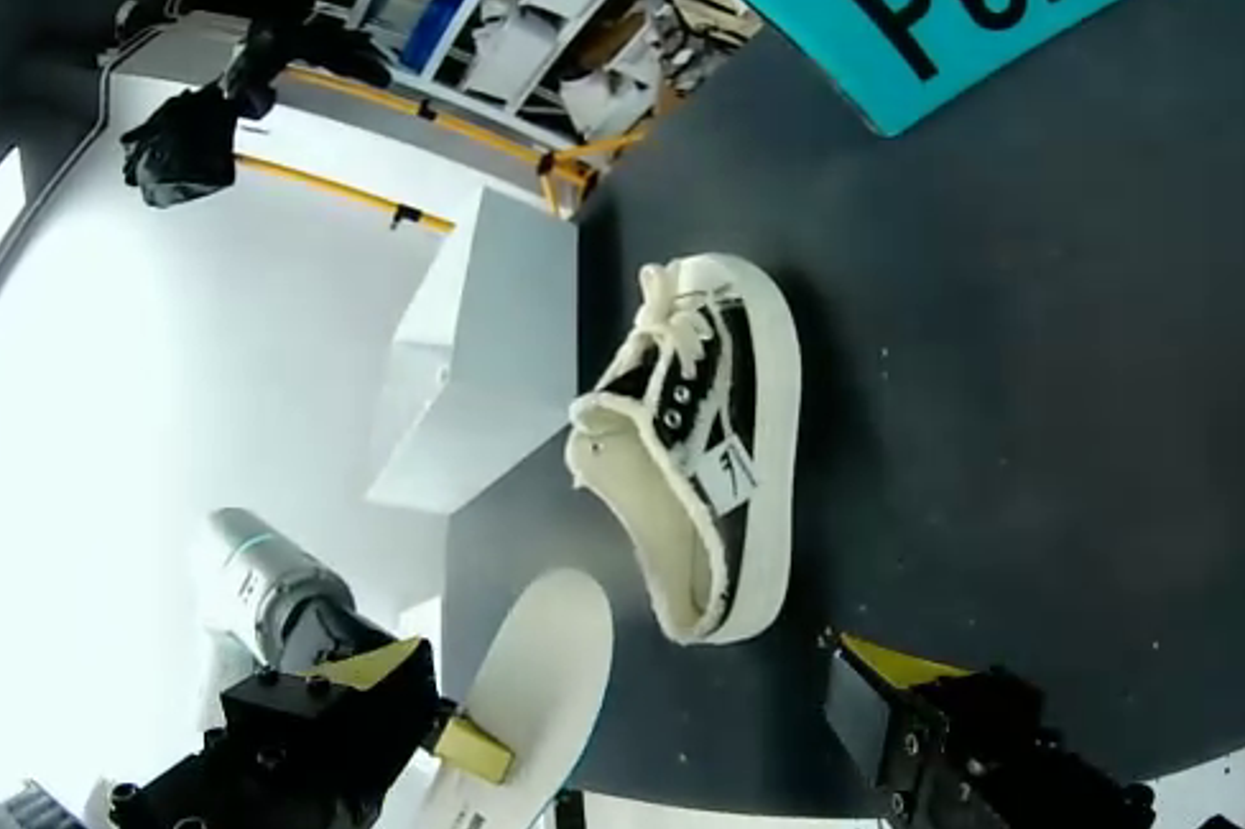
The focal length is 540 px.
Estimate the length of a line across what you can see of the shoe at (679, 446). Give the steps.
Real span ≈ 13.7 cm
Edge pixels: (567, 440), (794, 454)
Span in pixels = sqrt((794 - 567)^2 + (454 - 440)^2) = 227 px
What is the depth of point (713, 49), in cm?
132.6
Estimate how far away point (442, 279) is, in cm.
71.4
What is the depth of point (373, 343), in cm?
164.5
